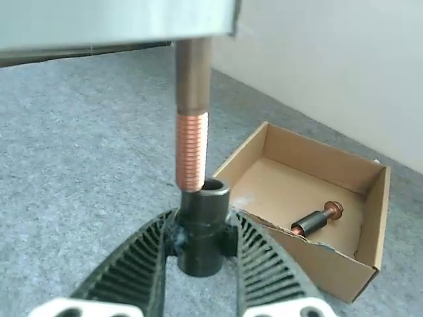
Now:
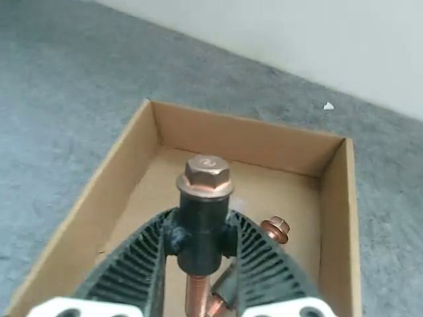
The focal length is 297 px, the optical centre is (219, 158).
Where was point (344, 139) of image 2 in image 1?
[384, 167]
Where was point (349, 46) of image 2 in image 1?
[396, 125]
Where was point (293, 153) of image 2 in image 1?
[350, 174]
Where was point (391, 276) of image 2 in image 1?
[407, 257]
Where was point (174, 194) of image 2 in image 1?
[269, 181]
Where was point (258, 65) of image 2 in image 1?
[327, 128]
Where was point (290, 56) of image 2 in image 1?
[352, 126]
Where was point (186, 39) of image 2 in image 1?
[278, 104]
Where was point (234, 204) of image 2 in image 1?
[307, 196]
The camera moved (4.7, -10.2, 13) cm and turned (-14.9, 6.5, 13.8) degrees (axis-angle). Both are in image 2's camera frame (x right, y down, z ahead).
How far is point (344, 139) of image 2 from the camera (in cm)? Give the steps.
Same point in image 1: (384, 167)
Lens distortion: small
With the camera's turn undone = (384, 167) rotated by (14.9, -6.5, -13.8) degrees = (337, 55)
Shift in y = 55 - 139 = -84 px
Pixels from centre = 55 - 158 = -103 px
Depth = (focal length · move down - pixels from centre · move ahead) / shift = (297 · (-10.2) - (-103) · 13) / (-84) = (-3029.4 - (-1339)) / (-84) = -1690.4 / (-84) = 20.1 cm
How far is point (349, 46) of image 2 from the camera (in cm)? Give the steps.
Same point in image 1: (396, 125)
Lens distortion: small
With the camera's turn undone = (396, 125) rotated by (14.9, -6.5, -13.8) degrees = (343, 8)
Shift in y = 8 - 46 = -38 px
Pixels from centre = 8 - 158 = -150 px
Depth = (focal length · move down - pixels from centre · move ahead) / shift = (297 · (-10.2) - (-150) · 13) / (-38) = (-3029.4 - (-1950)) / (-38) = -1079.4 / (-38) = 28.4 cm
